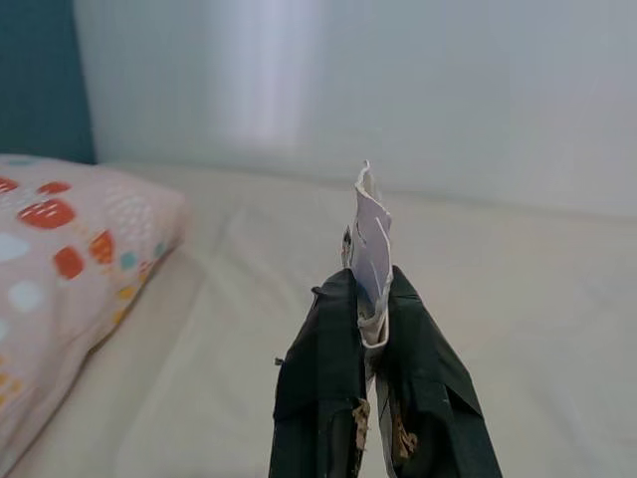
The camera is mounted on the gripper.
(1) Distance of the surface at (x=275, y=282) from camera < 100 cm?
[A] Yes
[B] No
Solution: [A] Yes
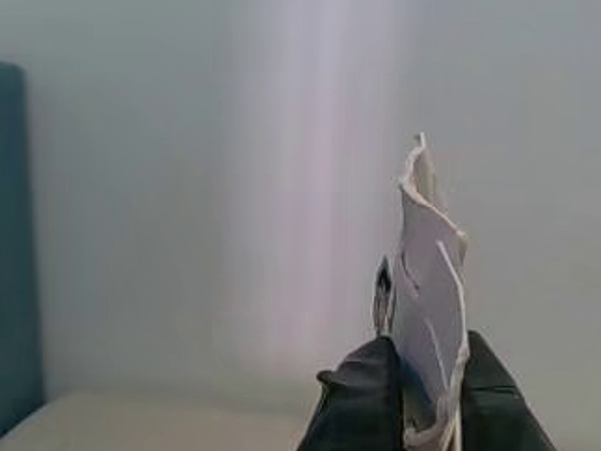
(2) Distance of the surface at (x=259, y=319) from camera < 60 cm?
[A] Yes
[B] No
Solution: [B] No
